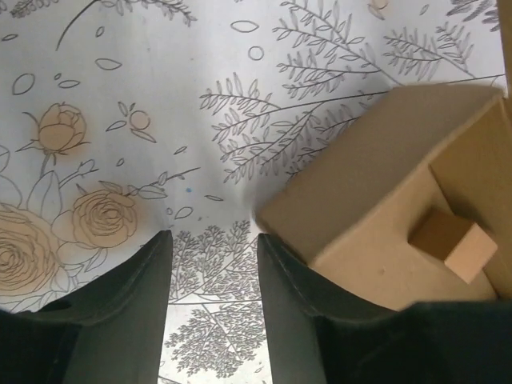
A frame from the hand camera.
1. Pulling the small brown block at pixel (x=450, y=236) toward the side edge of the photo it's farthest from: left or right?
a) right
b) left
b) left
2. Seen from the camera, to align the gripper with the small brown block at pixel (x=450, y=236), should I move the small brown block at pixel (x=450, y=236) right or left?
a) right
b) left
b) left
